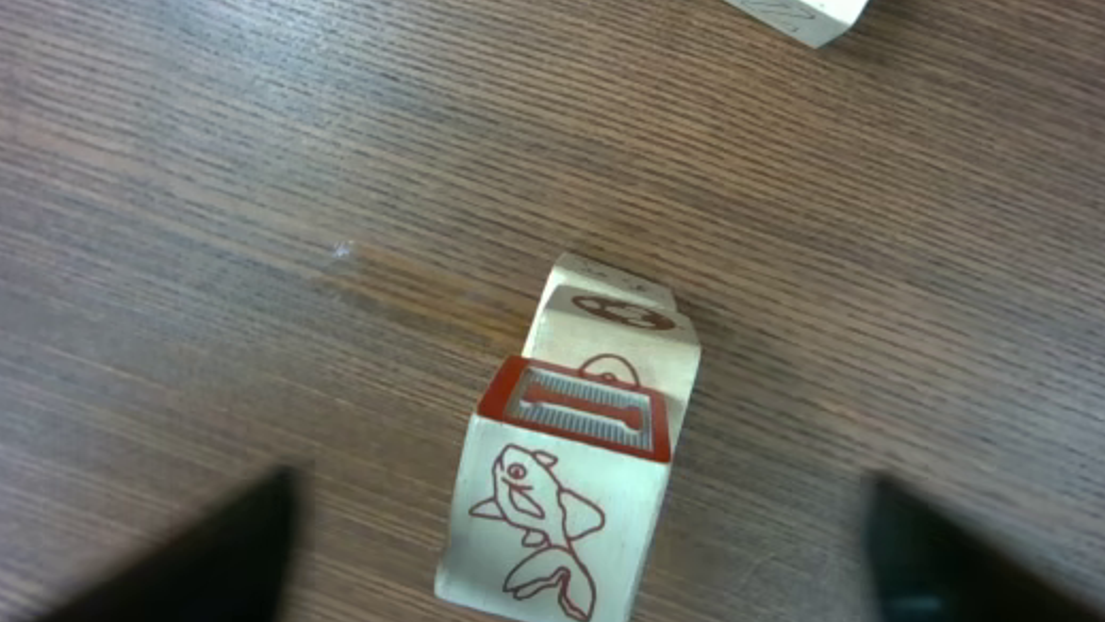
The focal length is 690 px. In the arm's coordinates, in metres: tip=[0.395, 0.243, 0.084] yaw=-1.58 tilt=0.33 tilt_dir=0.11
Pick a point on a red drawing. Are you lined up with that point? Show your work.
Red drawing: pixel (533, 501)
Spot straight below the gripper: (581, 482)
Gap right in the image ≈ -0.007 m
Gap up in the image ≈ -0.003 m
Image right, in the arm's axes = (cos(yaw), sin(yaw)) = (cos(-1.58), sin(-1.58)) = (-0.009, -1.000)
Image up, in the arm's axes = (-sin(yaw), cos(yaw)) = (1.000, -0.009)
Move = gap right × image right + gap up × image up = -0.007 × (-0.009, -1.000) + (-0.003) × (1.000, -0.009) = (-0.003, 0.007) m
Goal = tip + move = (0.395, 0.243) + (-0.003, 0.007) = (0.392, 0.250) m
Distance to move = √((-0.003)² + 0.007²) = 0.008 m
Lined up (within 0.02 m)? 0.008 < 0.02, so yes
